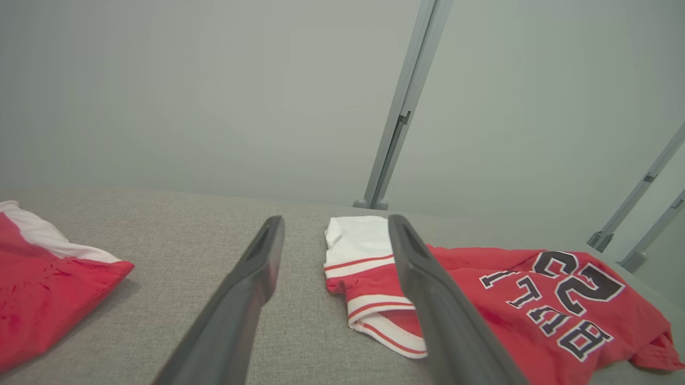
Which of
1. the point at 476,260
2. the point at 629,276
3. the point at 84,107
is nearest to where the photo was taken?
the point at 476,260

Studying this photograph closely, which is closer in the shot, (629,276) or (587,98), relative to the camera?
(629,276)

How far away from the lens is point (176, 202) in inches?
14.33

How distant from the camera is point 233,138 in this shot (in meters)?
0.612

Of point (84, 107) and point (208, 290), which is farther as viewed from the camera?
point (84, 107)

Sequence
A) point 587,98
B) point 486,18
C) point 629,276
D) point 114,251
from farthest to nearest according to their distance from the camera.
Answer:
point 587,98 → point 486,18 → point 629,276 → point 114,251

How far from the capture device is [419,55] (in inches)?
23.86

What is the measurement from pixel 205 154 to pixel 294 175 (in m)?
0.216

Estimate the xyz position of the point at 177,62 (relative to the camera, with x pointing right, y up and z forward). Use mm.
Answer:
(-333, 282, 516)

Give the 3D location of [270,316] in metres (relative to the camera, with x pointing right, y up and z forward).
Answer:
(-0.062, -0.098, 0.224)

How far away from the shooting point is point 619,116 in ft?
2.531

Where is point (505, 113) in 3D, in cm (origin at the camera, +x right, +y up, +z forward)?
(44.8, 24.6, 71.1)

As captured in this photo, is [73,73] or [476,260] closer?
[476,260]

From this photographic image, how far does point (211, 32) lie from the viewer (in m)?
0.502

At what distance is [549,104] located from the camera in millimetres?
718

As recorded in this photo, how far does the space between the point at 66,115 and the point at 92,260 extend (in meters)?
0.557

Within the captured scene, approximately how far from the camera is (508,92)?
0.683 meters

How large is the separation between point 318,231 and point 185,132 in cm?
44.1

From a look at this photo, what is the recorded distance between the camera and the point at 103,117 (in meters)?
0.537

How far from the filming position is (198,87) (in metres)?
0.546

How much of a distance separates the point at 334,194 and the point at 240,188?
0.250 meters

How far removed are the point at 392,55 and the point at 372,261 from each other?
0.503 metres

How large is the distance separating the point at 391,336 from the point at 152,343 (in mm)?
188
